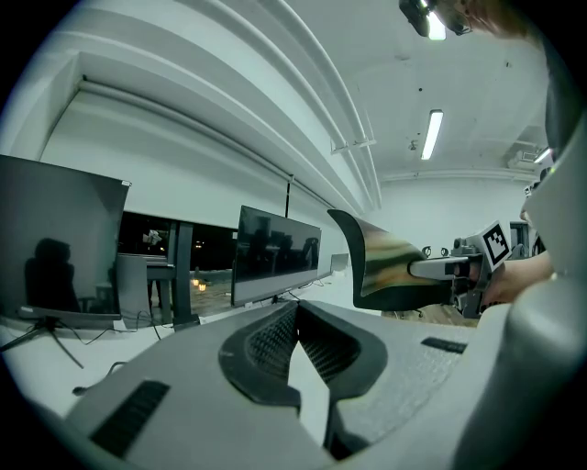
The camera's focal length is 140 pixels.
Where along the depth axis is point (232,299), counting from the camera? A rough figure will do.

Roughly 45 centimetres.

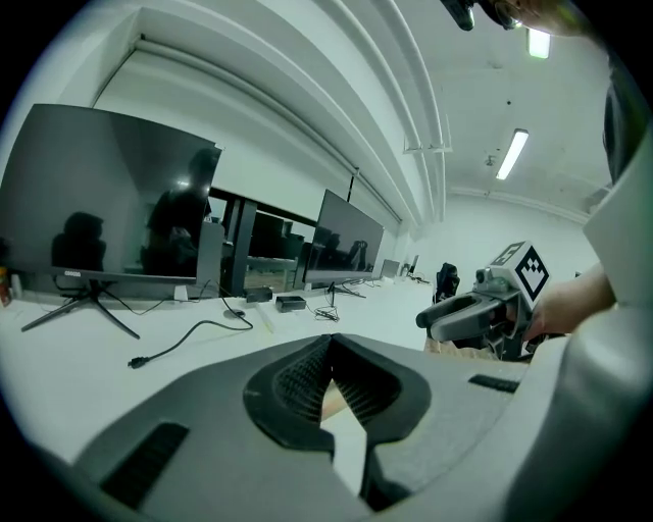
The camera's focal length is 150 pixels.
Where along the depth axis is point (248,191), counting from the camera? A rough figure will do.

Roughly 71 centimetres.

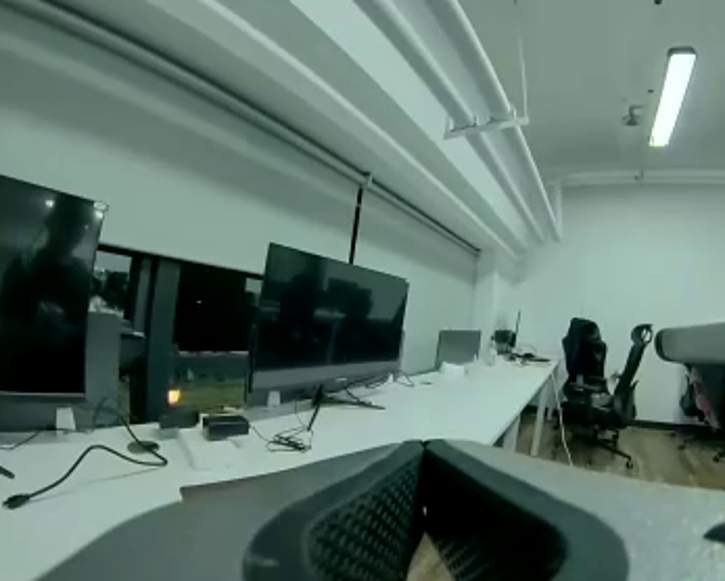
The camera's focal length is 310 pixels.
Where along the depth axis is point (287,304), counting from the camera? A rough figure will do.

Roughly 81 centimetres.

